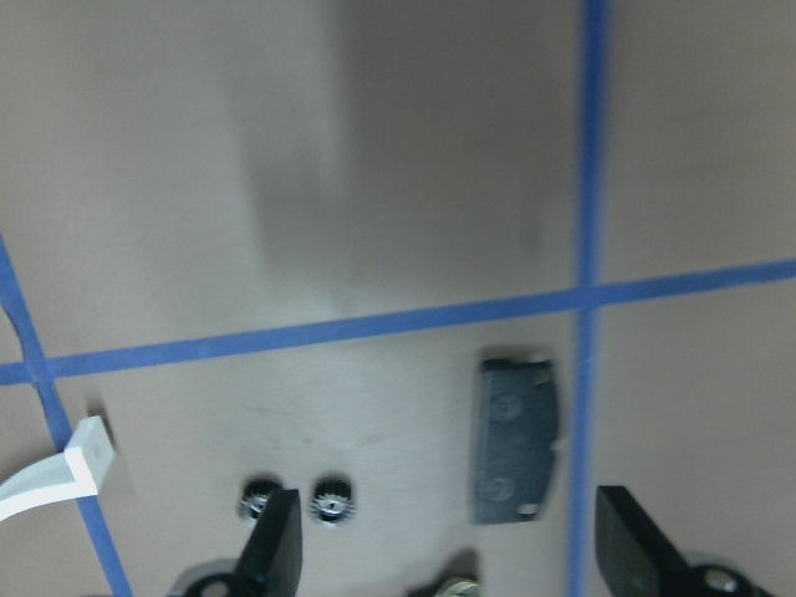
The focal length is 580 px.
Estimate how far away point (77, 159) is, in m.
0.220
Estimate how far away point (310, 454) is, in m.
0.277
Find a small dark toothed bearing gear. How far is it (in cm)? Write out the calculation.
Pixel: (332, 498)
Endpoints: (332, 479), (332, 526)
Span in the image = 526 − 479 = 47 px
True span ≈ 2.3 cm
Distance from the camera = focal length × true span / span in the image = 580 × 2.3 / 47 = 28.4 cm
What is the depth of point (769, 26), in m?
0.222
